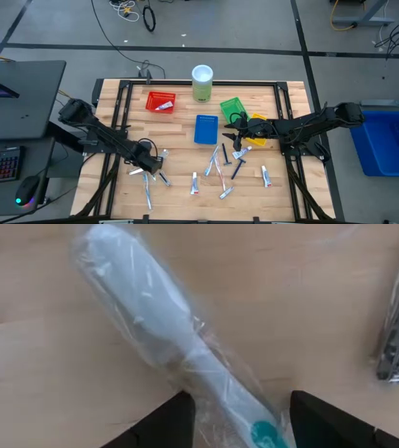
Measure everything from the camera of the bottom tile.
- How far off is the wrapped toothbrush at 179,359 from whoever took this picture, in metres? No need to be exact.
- It's roughly 0.10 m from the lens.
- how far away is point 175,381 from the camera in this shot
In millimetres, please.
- I'd say 103 mm.
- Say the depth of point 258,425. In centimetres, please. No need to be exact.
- 10 cm or so.
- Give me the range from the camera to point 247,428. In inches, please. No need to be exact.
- Around 4 in.
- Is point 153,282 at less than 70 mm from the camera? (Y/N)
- N.
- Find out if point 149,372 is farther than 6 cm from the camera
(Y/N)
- Y.
